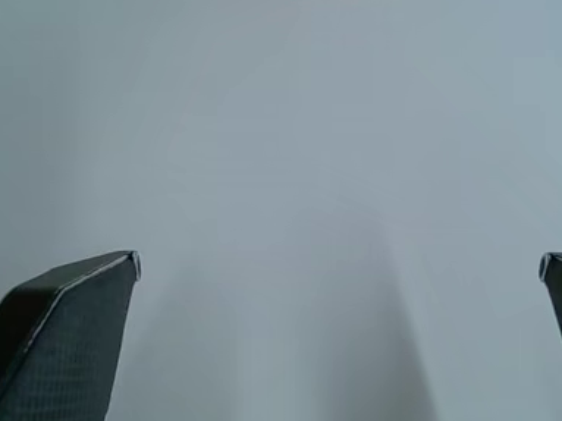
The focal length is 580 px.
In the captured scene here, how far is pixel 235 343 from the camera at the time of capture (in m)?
0.121

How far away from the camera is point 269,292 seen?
5.09 inches

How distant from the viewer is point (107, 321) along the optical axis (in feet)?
0.285

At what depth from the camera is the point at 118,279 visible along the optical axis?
9.2cm

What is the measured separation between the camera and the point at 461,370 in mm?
132

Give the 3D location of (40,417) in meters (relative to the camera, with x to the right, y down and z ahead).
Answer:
(-0.027, 0.023, 0.065)

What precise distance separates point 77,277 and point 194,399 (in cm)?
4.6

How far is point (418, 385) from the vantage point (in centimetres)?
12.9

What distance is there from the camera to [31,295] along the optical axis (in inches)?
2.81

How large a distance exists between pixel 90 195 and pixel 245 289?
1.54 inches

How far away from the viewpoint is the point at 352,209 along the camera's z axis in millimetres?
149

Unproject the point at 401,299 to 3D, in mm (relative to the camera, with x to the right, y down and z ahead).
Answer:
(29, 22, 138)

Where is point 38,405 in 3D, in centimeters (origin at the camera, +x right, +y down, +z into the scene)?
(-2.7, 2.2, 6.5)

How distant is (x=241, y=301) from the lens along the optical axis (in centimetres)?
12.6
